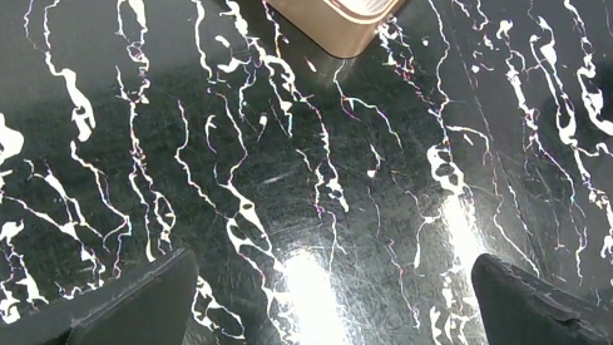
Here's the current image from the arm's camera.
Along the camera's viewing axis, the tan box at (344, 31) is 35cm out.
